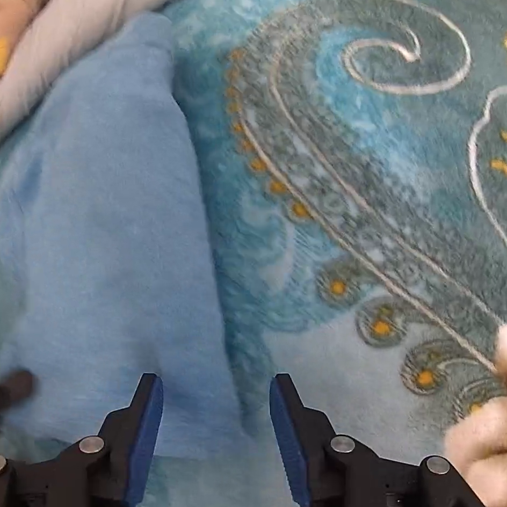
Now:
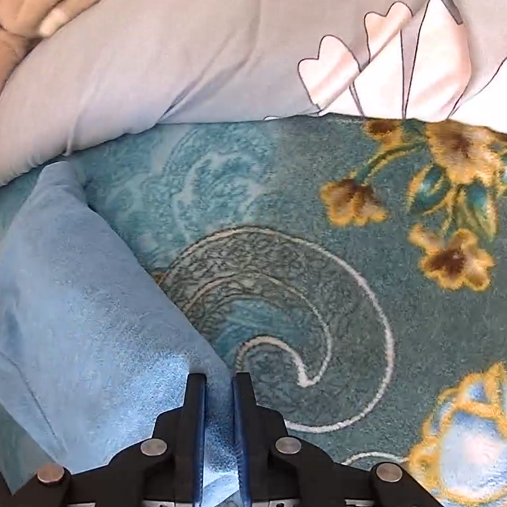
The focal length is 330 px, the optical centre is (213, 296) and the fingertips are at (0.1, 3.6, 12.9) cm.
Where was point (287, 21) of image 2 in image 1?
out of view
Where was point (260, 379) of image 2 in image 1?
[375, 68]
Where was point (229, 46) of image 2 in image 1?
out of view
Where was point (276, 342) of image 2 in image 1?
[370, 42]
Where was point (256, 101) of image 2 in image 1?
out of view
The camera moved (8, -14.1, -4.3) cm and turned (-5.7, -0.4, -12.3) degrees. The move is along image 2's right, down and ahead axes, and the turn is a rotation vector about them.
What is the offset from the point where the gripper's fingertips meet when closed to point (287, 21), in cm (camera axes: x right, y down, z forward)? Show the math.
In image 1: out of view, so can't triangulate
Depth ~ 11.1 cm
Right of the camera ~ 3.4 cm
Down from the camera ~ -12.8 cm
From the fingertips = (right, down, depth) - fingertips = (3.4, -12.8, 11.1) - (0.1, 3.6, 12.9) = (3.3, -16.4, -1.8) cm
Between the fingers? no
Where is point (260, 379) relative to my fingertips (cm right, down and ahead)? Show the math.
In image 1: (375, 68)
Lens distortion: too large to triangulate
Depth ~ 14.8 cm
Right of the camera ~ 2.2 cm
Down from the camera ~ 3.9 cm
From the fingertips = (right, down, depth) - fingertips = (2.2, 3.9, 14.8) - (0.1, 3.6, 12.9) = (2.1, 0.3, 1.9) cm
Between the fingers? no
